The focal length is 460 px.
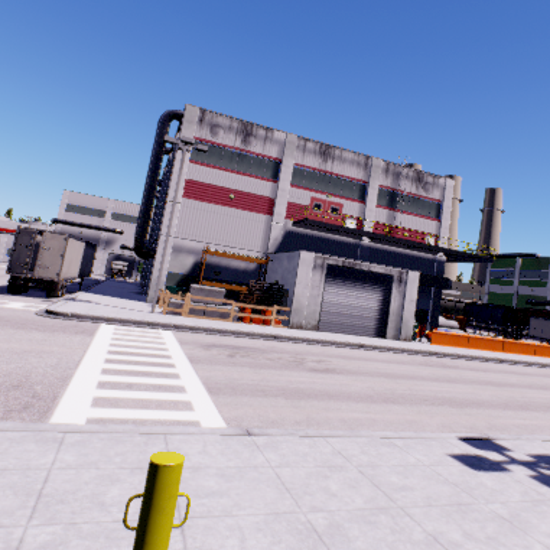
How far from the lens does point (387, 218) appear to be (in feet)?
131

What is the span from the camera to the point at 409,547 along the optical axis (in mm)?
4795

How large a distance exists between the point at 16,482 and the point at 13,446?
1.08 m

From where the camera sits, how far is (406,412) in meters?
11.8

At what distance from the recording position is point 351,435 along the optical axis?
8303 millimetres

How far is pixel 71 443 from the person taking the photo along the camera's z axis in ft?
21.9

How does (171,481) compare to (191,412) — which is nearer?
(171,481)

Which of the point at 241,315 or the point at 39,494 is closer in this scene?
the point at 39,494

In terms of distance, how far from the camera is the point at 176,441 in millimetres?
7174

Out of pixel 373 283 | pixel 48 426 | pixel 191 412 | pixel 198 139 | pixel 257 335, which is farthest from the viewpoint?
pixel 198 139

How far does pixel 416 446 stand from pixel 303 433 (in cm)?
200

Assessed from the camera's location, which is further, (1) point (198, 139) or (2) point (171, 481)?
(1) point (198, 139)

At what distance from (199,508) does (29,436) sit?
2869 mm

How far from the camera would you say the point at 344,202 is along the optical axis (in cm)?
3872

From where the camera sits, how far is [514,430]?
36.7 feet

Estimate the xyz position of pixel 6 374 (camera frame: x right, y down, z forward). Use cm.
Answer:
(-557, 203, 1094)

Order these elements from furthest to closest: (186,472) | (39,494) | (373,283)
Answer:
(373,283) > (186,472) > (39,494)

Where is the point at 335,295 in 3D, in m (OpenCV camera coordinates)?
(4.16, 1.23, 30.36)

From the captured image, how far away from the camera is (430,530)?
519cm

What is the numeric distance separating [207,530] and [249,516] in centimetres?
52

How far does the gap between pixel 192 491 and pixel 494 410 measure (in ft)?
35.5

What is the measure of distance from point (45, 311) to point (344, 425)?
16836mm

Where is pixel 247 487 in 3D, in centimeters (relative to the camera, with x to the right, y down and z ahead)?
(-27, 248, 585)
